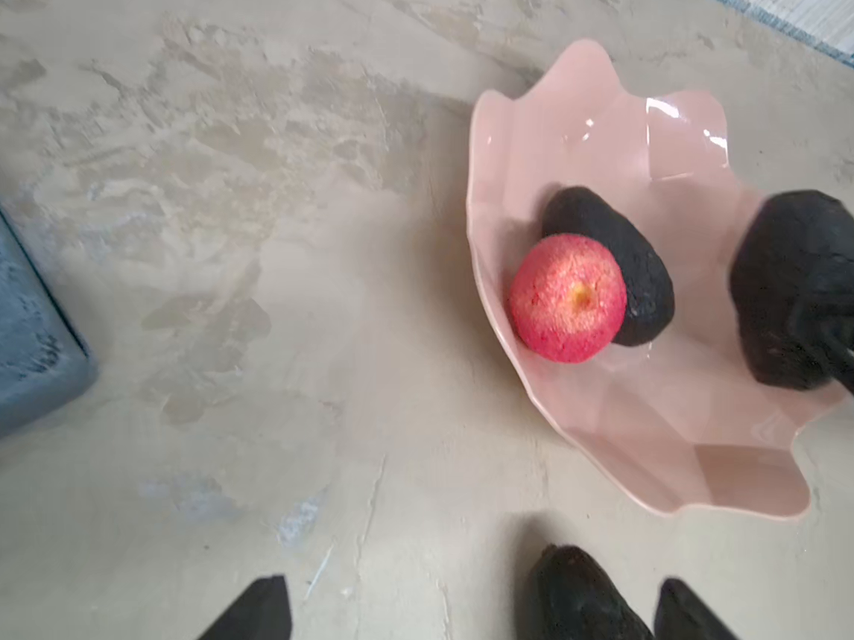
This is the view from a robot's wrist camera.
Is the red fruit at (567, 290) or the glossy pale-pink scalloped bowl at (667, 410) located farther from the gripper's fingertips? The glossy pale-pink scalloped bowl.
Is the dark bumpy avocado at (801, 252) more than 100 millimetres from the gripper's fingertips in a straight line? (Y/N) Y.
